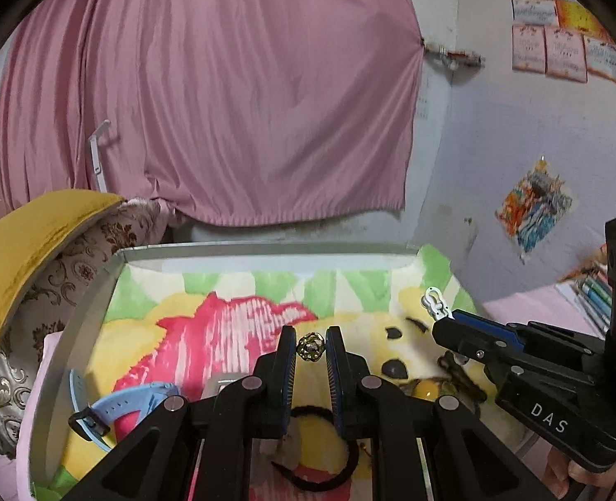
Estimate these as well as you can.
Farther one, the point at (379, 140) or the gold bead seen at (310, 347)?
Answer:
the point at (379, 140)
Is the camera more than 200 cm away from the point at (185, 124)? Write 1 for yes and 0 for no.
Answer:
0
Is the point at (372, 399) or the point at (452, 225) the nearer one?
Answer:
the point at (372, 399)
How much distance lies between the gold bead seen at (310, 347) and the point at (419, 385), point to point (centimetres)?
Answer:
approx. 8.5 cm
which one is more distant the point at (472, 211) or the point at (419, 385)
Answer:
the point at (472, 211)
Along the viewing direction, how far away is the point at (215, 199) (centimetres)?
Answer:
approx. 116.7 cm
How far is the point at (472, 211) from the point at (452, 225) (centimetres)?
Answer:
approx. 15.6 cm
